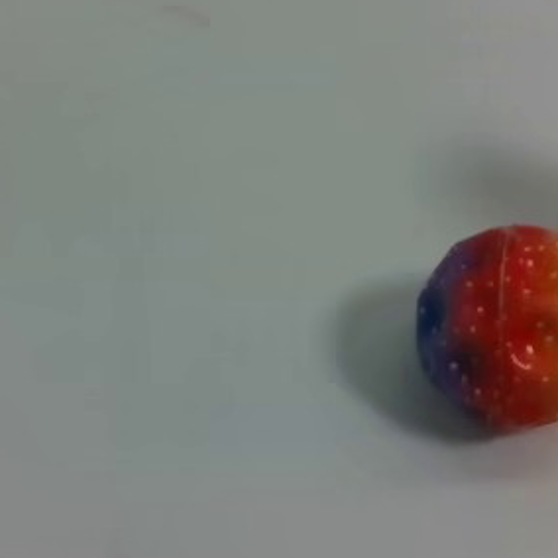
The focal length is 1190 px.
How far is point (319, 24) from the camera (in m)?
0.55
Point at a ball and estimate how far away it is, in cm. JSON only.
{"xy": [523, 325], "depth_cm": 37.0}
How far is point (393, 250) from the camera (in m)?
0.46
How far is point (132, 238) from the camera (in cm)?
46.1
